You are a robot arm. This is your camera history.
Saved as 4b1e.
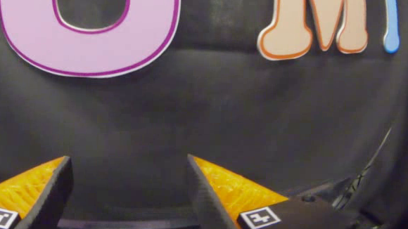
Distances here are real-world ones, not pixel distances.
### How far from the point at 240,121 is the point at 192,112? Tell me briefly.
I'd say 8.1 centimeters.

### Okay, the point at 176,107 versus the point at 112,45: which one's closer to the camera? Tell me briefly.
The closer one is the point at 112,45.

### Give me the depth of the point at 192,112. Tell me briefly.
33.8 centimeters or so.

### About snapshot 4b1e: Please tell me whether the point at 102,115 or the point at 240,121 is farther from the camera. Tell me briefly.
The point at 240,121 is further away.

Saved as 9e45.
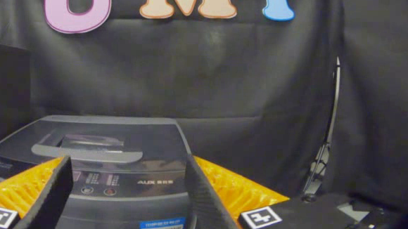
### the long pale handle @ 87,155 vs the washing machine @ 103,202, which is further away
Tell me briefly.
Looks like the long pale handle.

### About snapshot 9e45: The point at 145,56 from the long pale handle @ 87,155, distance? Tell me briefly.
44.1 centimeters or so.

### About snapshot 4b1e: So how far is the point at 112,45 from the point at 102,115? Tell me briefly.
The distance is about 12.1 centimeters.

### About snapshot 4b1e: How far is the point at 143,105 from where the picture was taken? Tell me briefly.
31.5 centimeters, roughly.

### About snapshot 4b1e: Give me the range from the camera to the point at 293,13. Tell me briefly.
27.5 centimeters, roughly.

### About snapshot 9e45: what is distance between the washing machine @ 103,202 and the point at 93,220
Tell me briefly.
About 4.6 centimeters.

